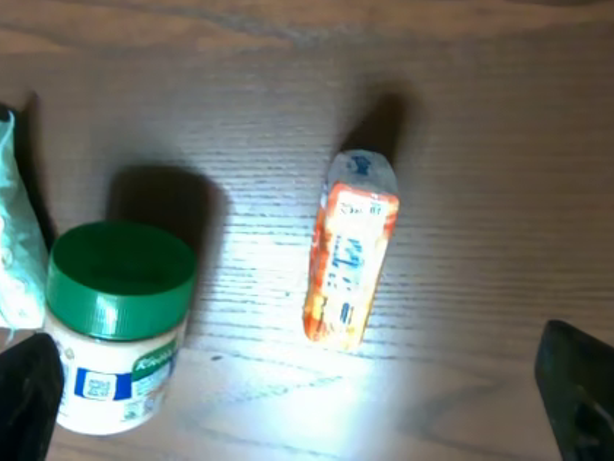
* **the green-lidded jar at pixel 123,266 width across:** 2.3 inches
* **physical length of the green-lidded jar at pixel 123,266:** 3.9 inches
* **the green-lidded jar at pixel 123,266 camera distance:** 8.4 inches
